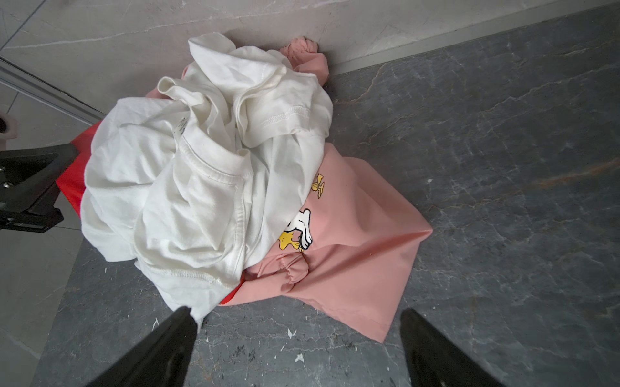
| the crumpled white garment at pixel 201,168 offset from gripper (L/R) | left by 3.4 inches |
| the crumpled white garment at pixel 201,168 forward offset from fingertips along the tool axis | 4.9 inches |
